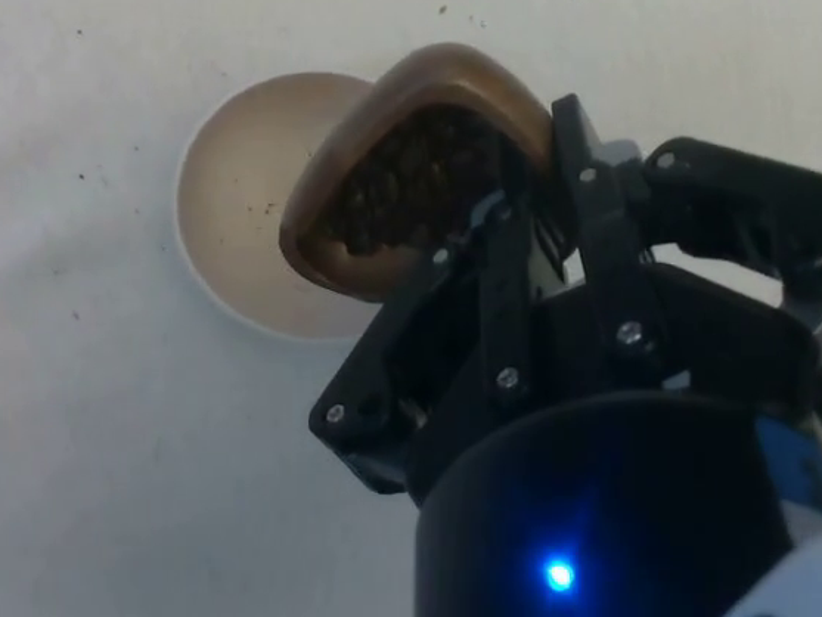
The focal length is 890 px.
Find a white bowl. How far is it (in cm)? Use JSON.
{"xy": [245, 160], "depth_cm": 40.0}
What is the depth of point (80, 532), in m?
0.488
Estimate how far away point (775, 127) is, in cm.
42.3
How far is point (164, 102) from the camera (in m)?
0.403
